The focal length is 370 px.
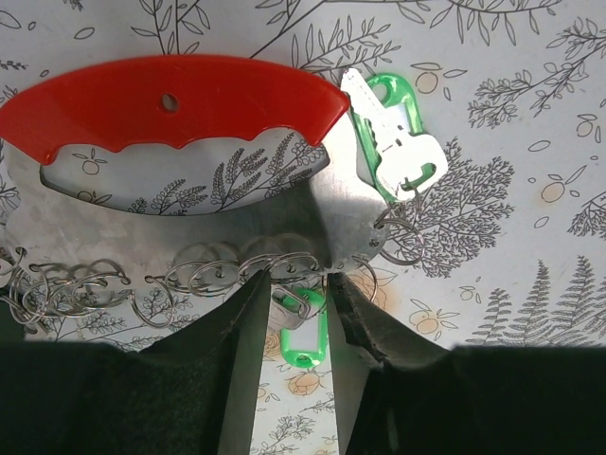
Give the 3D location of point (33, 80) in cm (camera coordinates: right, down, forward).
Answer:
(-8.8, -4.9, 11.8)

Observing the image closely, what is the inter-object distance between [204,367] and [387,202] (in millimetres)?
109

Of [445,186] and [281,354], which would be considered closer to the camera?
[445,186]

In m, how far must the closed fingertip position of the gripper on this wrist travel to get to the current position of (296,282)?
0.012

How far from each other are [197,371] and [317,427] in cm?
19.9

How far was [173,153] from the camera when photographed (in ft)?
0.434

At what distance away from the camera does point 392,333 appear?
0.083 m

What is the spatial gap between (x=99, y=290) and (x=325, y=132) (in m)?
0.119

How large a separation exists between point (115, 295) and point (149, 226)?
4.1cm

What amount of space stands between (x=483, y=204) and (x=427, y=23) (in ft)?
0.237

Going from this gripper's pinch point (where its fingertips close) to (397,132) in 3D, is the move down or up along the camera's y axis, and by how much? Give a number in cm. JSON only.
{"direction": "up", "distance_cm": 5.4}

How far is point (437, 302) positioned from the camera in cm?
17.4

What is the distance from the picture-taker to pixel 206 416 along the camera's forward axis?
5.8 cm

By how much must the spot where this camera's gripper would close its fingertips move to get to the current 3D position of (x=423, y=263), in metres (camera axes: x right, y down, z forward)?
(0.056, -0.005, 0.013)

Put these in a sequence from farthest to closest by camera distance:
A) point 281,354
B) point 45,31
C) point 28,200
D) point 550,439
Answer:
point 281,354
point 28,200
point 45,31
point 550,439

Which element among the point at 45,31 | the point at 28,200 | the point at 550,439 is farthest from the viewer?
the point at 28,200

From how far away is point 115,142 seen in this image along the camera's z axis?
125 mm

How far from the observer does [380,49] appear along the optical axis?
119mm

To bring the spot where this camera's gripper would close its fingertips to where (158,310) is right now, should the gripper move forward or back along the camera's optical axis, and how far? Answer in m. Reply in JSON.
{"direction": "forward", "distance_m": 0.019}

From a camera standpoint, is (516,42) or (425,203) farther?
(425,203)

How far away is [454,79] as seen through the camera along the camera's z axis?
0.408 ft

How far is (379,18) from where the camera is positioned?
0.114 metres

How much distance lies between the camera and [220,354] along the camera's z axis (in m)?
0.066

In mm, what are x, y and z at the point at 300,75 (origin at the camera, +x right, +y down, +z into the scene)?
(-1, -50, 117)

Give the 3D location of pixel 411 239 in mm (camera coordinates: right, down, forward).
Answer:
(45, 3, 155)

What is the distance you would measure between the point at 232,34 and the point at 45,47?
2.30 inches

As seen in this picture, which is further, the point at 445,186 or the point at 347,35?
the point at 445,186
